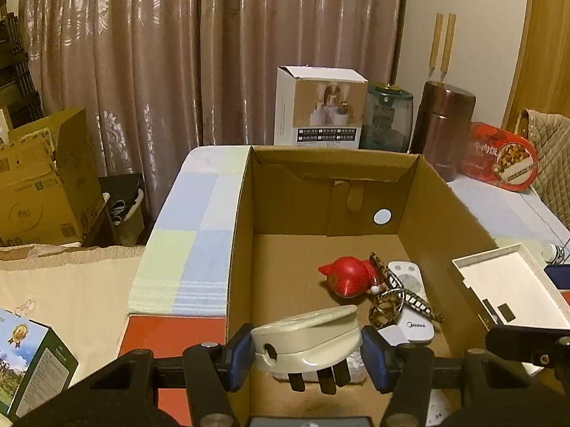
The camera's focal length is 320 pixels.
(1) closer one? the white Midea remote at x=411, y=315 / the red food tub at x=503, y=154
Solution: The white Midea remote.
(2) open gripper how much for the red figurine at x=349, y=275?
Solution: 0.056 m.
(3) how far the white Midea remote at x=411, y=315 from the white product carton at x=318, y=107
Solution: 0.365 m.
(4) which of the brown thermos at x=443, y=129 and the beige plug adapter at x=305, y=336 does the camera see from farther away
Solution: The brown thermos.
